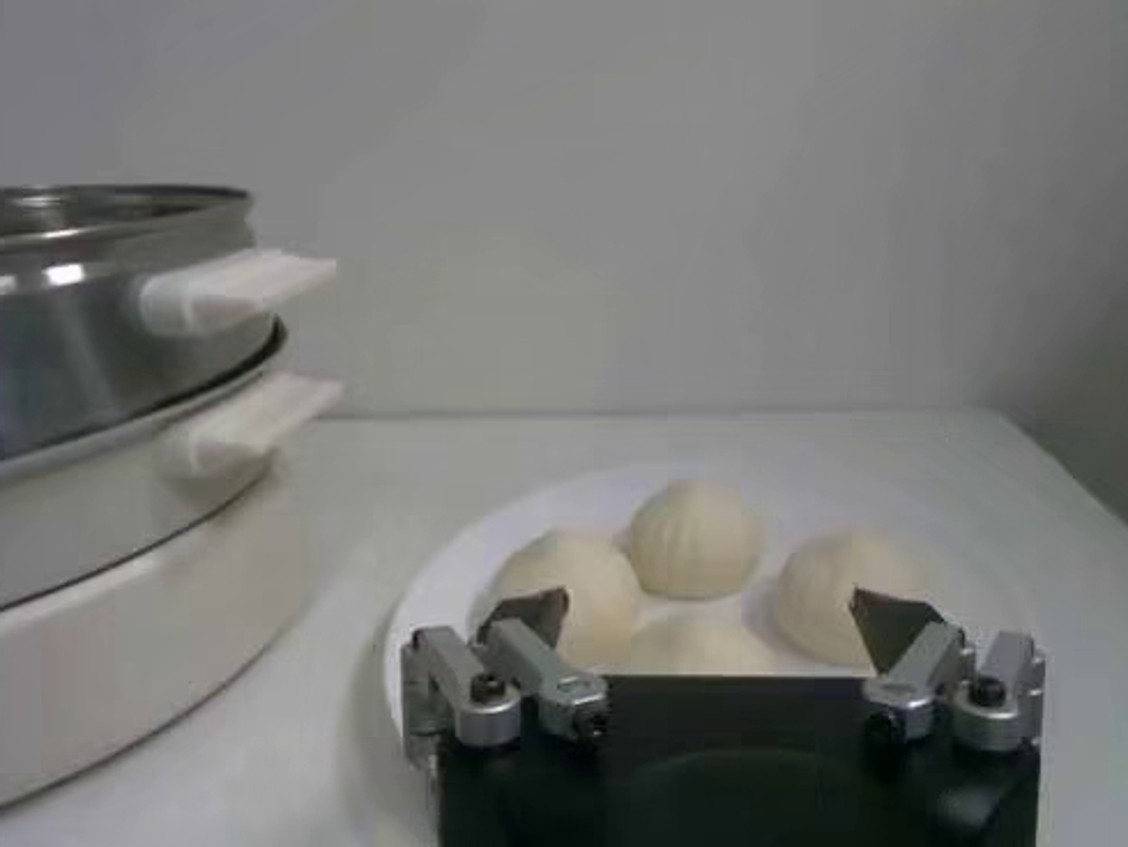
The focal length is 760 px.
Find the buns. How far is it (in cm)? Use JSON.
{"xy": [691, 539], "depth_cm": 40.2}
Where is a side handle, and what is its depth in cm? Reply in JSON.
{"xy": [235, 286], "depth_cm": 28.9}
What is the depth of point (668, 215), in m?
0.60
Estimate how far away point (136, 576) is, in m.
0.30
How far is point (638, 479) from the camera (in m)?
0.52
